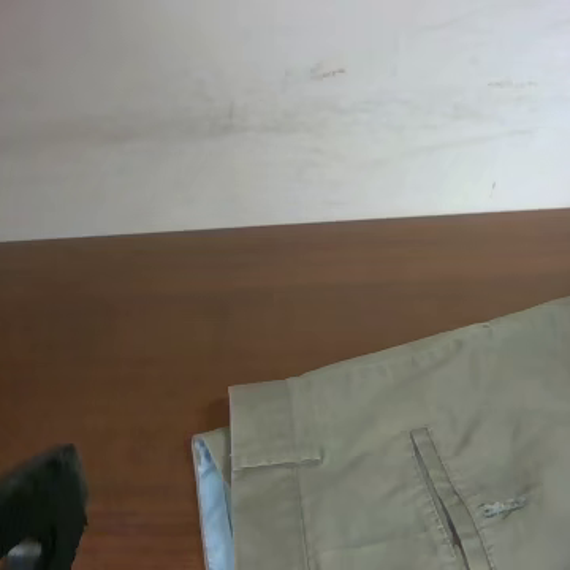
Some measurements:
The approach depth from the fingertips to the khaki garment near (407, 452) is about 17.0 centimetres.
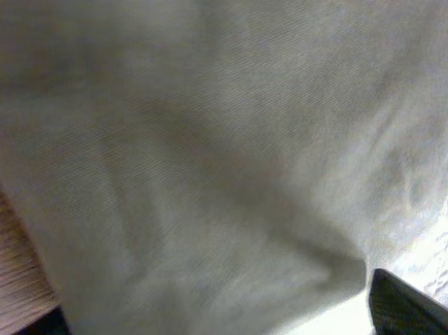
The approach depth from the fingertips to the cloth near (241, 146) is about 2.7 centimetres.
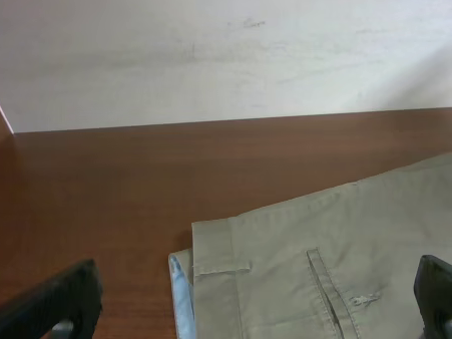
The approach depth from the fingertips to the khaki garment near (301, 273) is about 15.9 centimetres.
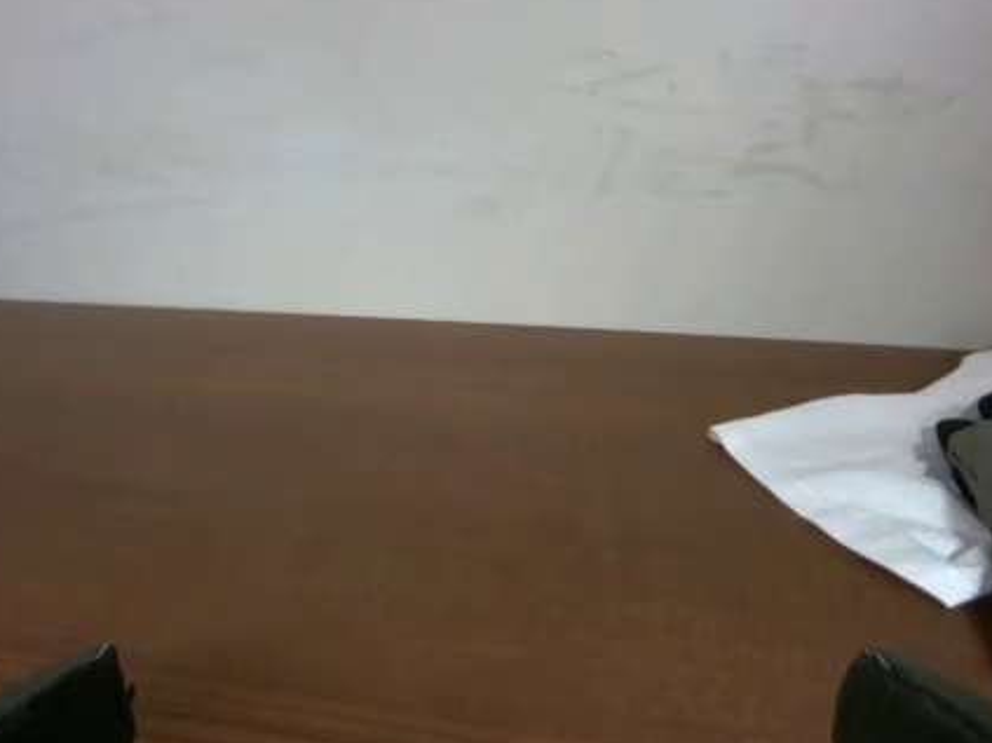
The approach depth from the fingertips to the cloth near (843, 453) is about 33.3 centimetres.
